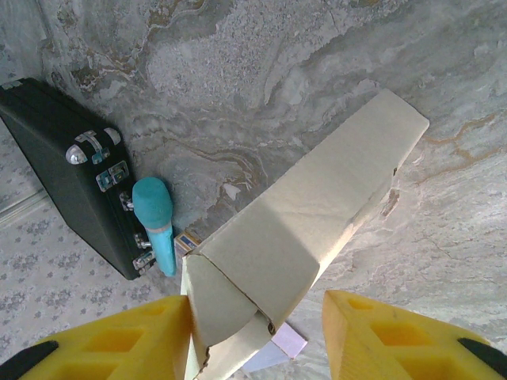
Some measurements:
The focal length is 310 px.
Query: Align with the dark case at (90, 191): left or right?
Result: left
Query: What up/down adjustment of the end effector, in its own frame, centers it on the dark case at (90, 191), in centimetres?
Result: 8.8 cm down
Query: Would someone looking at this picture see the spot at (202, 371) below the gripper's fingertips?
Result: yes
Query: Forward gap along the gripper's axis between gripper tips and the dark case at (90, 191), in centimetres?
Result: around 26.7 cm
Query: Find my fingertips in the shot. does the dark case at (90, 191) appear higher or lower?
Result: higher
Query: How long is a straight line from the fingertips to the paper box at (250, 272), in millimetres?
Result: around 13 mm
